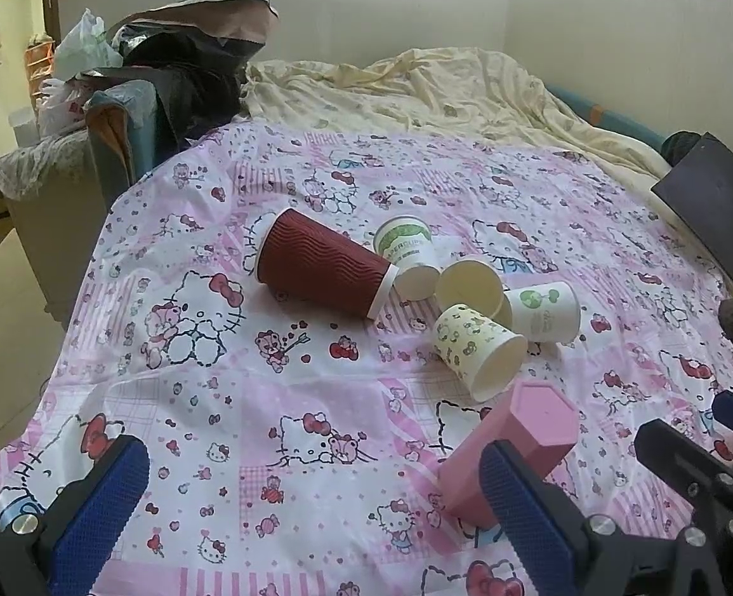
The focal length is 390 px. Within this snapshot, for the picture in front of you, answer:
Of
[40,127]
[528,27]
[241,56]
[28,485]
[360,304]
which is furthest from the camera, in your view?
[528,27]

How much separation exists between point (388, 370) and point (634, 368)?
1.022 ft

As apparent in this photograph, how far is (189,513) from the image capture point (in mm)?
197

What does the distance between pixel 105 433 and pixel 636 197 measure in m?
1.166

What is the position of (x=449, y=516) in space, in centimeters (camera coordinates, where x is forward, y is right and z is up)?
(23.3, 6.1, -14.7)

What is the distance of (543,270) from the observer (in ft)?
1.726

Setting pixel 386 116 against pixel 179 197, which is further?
pixel 386 116

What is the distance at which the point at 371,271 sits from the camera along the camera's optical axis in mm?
371

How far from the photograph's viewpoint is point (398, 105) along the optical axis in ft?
4.158

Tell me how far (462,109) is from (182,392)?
1381 millimetres

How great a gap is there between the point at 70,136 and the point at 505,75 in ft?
5.177

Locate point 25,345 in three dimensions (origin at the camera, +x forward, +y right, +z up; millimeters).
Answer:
(918, -1118, -135)

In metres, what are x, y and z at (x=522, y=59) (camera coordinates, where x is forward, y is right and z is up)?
(1.506, 0.778, 1.133)

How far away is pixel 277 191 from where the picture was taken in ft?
1.962

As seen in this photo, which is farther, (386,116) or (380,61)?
(380,61)

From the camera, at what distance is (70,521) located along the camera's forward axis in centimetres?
5.4

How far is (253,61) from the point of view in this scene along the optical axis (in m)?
1.434

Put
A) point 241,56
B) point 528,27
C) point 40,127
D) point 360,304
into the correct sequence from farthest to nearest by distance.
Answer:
point 528,27, point 241,56, point 40,127, point 360,304

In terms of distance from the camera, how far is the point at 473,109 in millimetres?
1313

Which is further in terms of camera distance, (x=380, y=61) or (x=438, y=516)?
(x=380, y=61)

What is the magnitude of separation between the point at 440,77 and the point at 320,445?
1542mm

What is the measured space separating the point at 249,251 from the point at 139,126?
29.3 centimetres

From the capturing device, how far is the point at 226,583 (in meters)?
0.161
